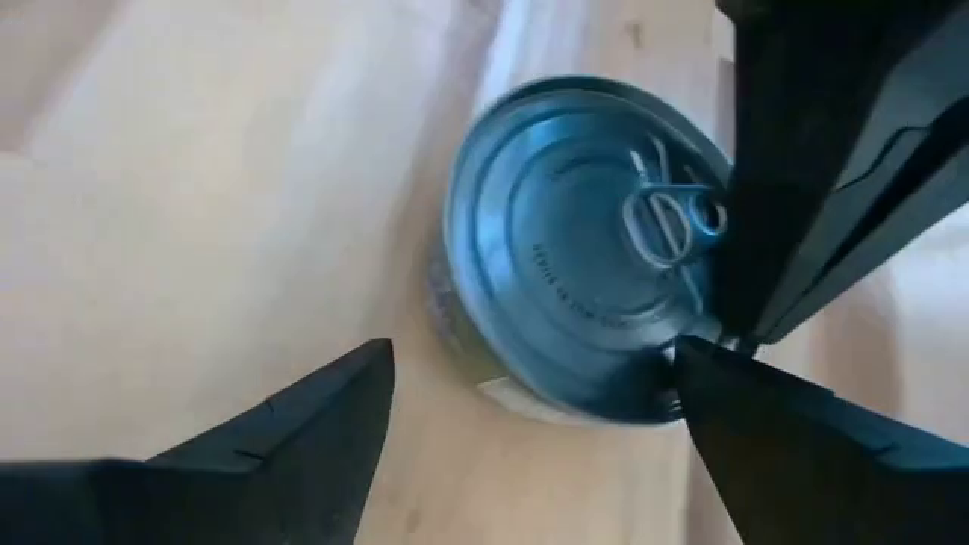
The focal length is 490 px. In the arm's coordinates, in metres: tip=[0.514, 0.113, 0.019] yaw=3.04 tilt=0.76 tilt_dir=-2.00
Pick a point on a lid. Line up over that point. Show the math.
Lid: pixel (580, 311)
Spot straight below the gripper: (542, 355)
Gap right in the image ≈ 0.006 m
Gap up in the image ≈ 0.009 m
Image right, in the arm's axes = (cos(yaw), sin(yaw)) = (cos(3.04), sin(3.04)) = (-0.995, 0.101)
Image up, in the arm's axes = (-sin(yaw), cos(yaw)) = (-0.101, -0.995)
Move = gap right × image right + gap up × image up = 0.006 × (-0.995, 0.101) + 0.009 × (-0.101, -0.995) = (-0.007, -0.008) m
Target = tip + move = (0.514, 0.113) + (-0.007, -0.008) = (0.507, 0.105) m
Distance to move = √((-0.007)² + (-0.008)²) = 0.011 m
Lined up before the move (within 0.02 m)? 0.011 < 0.02, so yes
